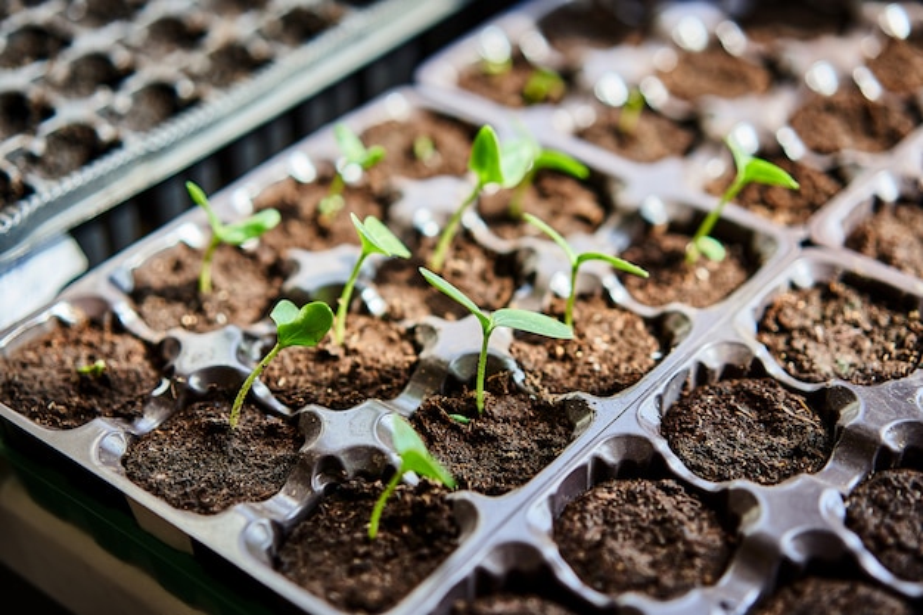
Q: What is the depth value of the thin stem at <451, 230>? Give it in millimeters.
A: Estimated at 438mm.
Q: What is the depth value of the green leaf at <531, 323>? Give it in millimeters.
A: Estimated at 377mm.
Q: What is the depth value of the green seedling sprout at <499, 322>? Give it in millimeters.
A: Estimated at 379mm.
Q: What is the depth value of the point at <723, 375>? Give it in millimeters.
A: Estimated at 409mm.
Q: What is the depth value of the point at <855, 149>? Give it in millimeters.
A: Estimated at 495mm.
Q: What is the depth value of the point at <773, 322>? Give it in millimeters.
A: Estimated at 422mm.
